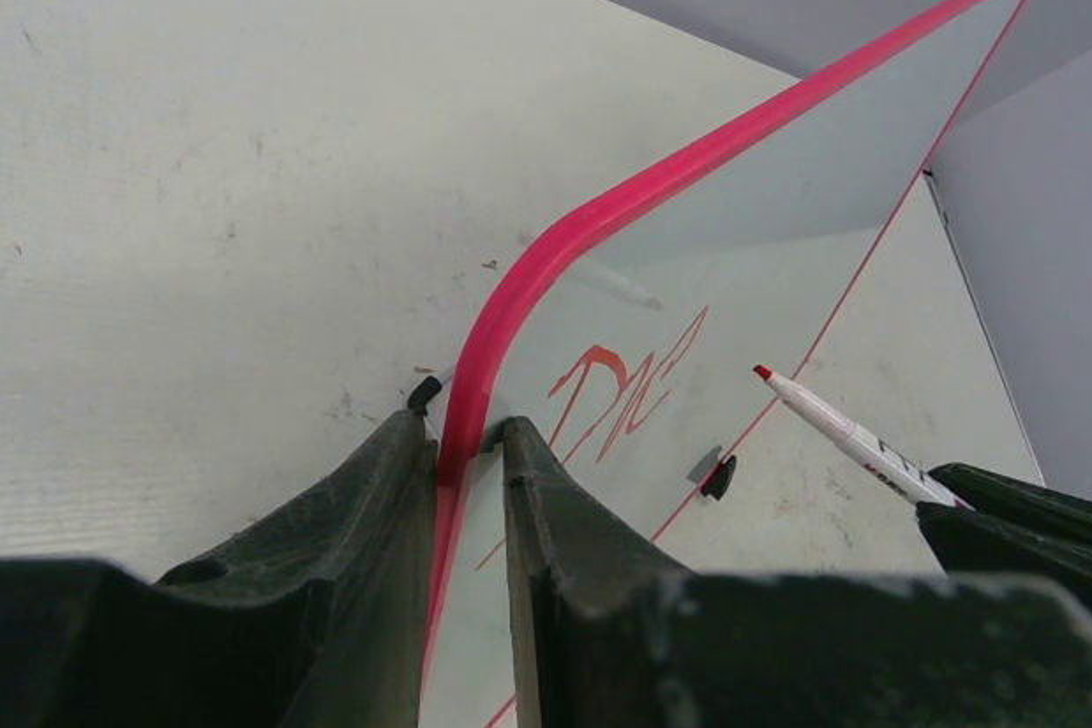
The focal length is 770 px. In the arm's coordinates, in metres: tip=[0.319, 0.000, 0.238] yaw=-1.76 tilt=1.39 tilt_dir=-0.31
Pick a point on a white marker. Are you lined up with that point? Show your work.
White marker: at (865, 448)
Where the gripper would land if lowered vertically: (463, 429)
Offset right in the picture ~ 0.146 m
Offset up in the picture ~ 0.025 m, ignoring height (the point only appears below the landing spot because of the viewpoint)
Picture right, in the arm's axes = (cos(yaw), sin(yaw)) = (cos(-1.76), sin(-1.76)) = (-0.188, -0.982)
Picture up, in the arm's axes = (-sin(yaw), cos(yaw)) = (0.982, -0.188)
Move = offset right * picture right + offset up * picture up = 0.146 * (-0.188, -0.982) + 0.025 * (0.982, -0.188) = (-0.003, -0.148) m
Target = tip + move = (0.319, 0.000) + (-0.003, -0.148) = (0.316, -0.148) m
Distance to move = sqrt((-0.003)**2 + (-0.148)**2) = 0.148 m
Lined up (within 0.02 m)? 0.148 >= 0.02, so no
